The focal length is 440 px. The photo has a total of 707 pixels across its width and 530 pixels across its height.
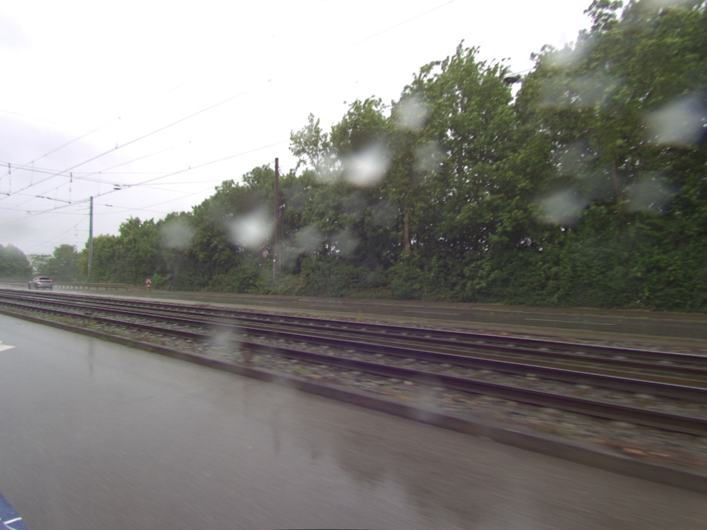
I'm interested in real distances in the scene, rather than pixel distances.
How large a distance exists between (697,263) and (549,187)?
7479 mm

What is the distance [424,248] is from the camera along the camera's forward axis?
35791 millimetres

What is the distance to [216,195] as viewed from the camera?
43089 mm

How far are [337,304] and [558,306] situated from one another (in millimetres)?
12571

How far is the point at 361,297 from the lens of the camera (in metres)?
31.6

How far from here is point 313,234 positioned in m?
34.7

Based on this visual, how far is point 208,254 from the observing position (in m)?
42.1

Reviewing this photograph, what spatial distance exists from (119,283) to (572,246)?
159ft

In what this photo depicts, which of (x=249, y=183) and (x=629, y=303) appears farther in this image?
(x=249, y=183)

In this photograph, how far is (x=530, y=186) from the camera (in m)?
24.0

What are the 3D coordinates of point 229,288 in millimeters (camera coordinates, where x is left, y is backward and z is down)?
(11576, -40451, 2100)

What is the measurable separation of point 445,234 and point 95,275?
49.6 meters

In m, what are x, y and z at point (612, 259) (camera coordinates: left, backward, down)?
(-12.39, -22.04, -0.24)

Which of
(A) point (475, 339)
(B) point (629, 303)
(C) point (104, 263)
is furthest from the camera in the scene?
(C) point (104, 263)

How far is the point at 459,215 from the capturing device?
2505 cm

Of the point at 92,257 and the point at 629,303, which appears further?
the point at 92,257

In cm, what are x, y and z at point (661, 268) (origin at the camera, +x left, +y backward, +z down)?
(-1390, -2090, 14)

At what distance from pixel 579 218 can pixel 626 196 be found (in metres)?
3.26

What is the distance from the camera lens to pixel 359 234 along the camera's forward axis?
32573mm

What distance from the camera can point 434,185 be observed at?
2791 cm

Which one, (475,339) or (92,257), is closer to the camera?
(475,339)

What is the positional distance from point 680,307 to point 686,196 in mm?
4809

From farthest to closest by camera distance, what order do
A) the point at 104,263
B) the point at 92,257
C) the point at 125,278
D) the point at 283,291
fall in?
the point at 92,257
the point at 104,263
the point at 125,278
the point at 283,291
